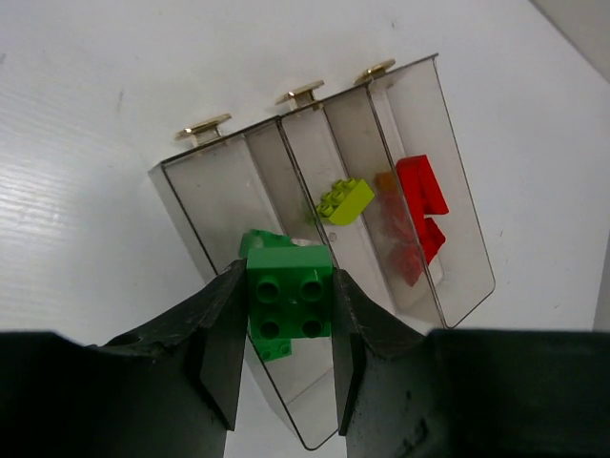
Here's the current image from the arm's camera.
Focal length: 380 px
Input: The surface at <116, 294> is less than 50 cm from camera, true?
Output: Yes.
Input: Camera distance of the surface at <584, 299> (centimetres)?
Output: 58.3
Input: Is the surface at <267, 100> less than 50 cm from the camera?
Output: Yes.
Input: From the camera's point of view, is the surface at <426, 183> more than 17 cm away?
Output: Yes.
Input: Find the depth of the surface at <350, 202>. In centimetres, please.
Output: 30.2
